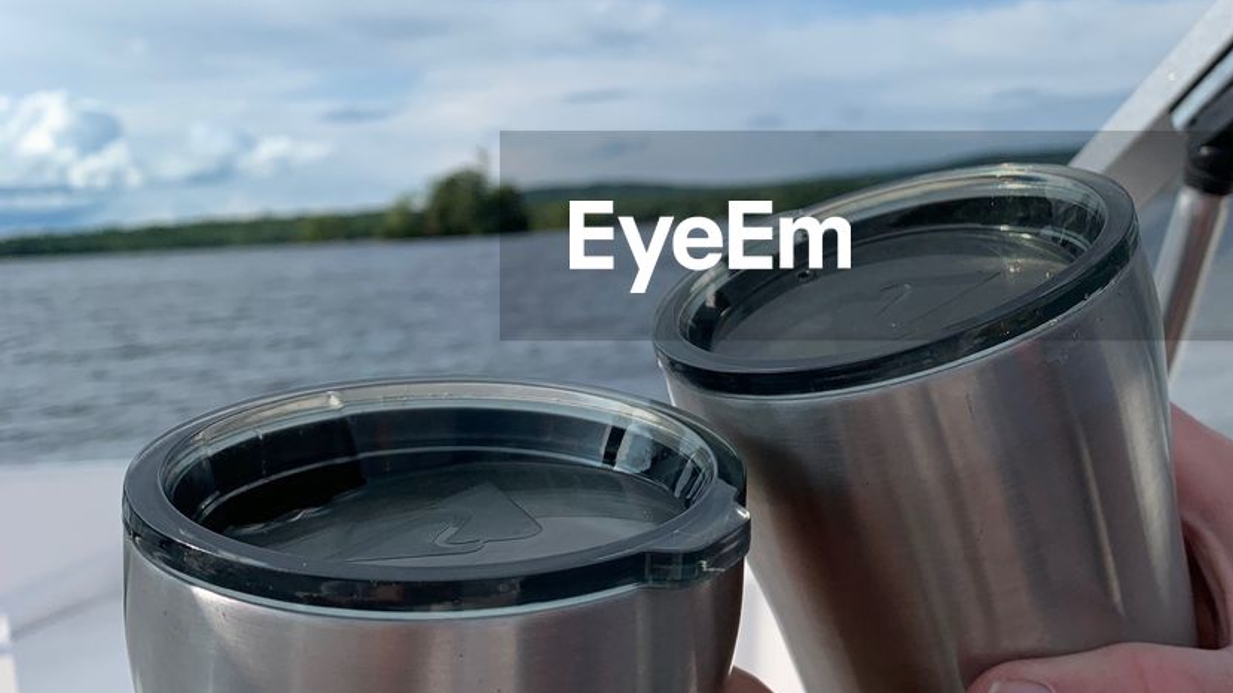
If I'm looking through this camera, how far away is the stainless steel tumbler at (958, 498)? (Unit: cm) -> 35.2
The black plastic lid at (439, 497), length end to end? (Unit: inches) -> 3.9
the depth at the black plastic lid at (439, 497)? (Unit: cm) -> 36.2
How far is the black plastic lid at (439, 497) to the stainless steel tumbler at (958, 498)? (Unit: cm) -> 8.4
